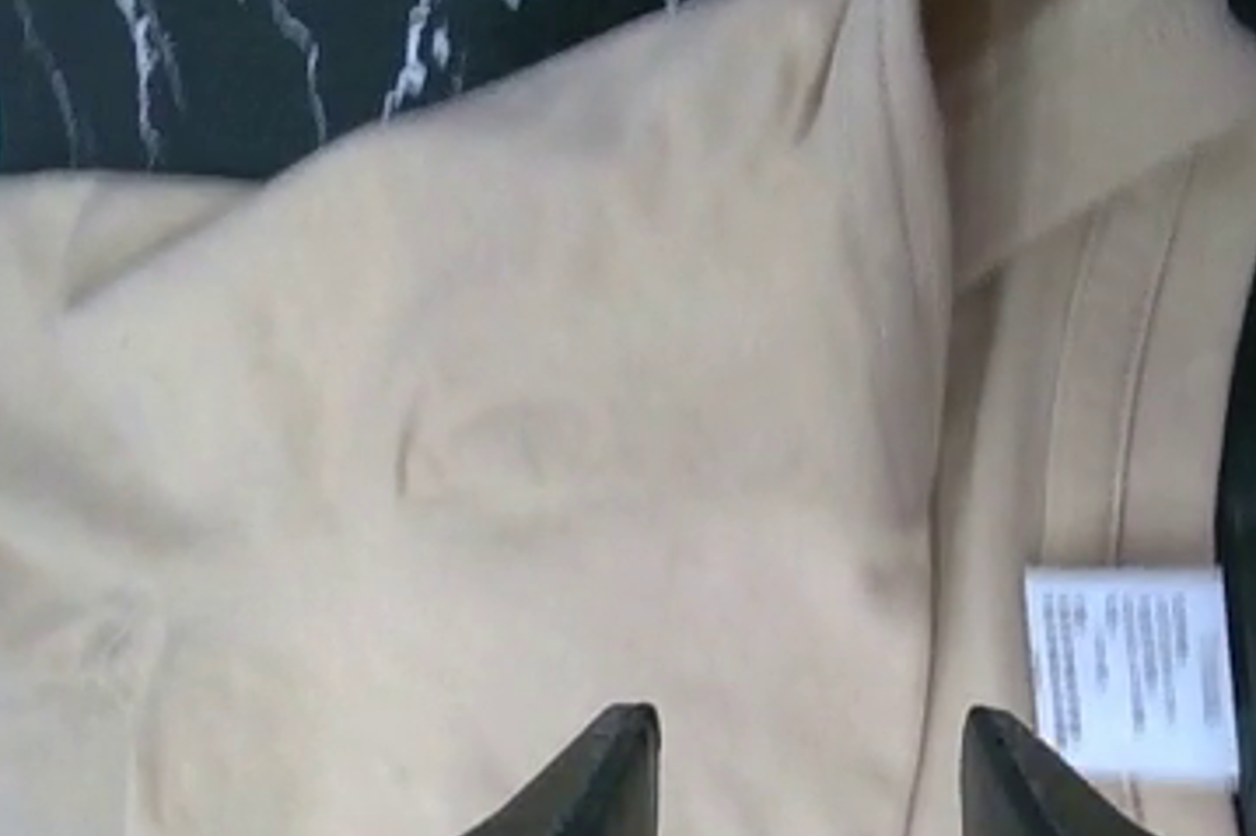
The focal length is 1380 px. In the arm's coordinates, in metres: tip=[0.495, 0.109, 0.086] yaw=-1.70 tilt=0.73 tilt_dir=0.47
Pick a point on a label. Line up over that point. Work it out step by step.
Label: pixel (1124, 645)
Spot straight below the gripper: (1006, 578)
Error right in the image: about 0.019 m
Error up in the image: about -0.007 m
Image right, in the arm's axes = (cos(yaw), sin(yaw)) = (cos(-1.70), sin(-1.70)) = (-0.129, -0.992)
Image up, in the arm's axes = (-sin(yaw), cos(yaw)) = (0.992, -0.129)
Move = error right * image right + error up * image up = 0.019 * (-0.129, -0.992) + (-0.007) * (0.992, -0.129) = (-0.009, -0.018) m
Target = tip + move = (0.495, 0.109) + (-0.009, -0.018) = (0.486, 0.091) m
Distance to move = sqrt((-0.009)^2 + (-0.018)^2) = 0.02012 m
Lined up already (within 0.02 m)? 0.02012 >= 0.02, so no
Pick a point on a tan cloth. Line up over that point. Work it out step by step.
Tan cloth: pixel (166, 543)
Spot straight below the gripper: (1006, 578)
Error right in the image: about -0.192 m
Error up in the image: about -0.019 m (measured in the arm's xy plane; from this camera angle, the point appears above the landing spot)
Image right, in the arm's axes = (cos(yaw), sin(yaw)) = (cos(-1.70), sin(-1.70)) = (-0.129, -0.992)
Image up, in the arm's axes = (-sin(yaw), cos(yaw)) = (0.992, -0.129)
Move = error right * image right + error up * image up = -0.192 * (-0.129, -0.992) + (-0.019) * (0.992, -0.129) = (0.006, 0.193) m
Target = tip + move = (0.495, 0.109) + (0.006, 0.193) = (0.501, 0.302) m
Distance to move = sqrt(0.006^2 + 0.193^2) = 0.193 m
Lined up already (within 0.02 m)? 0.193 >= 0.02, so no
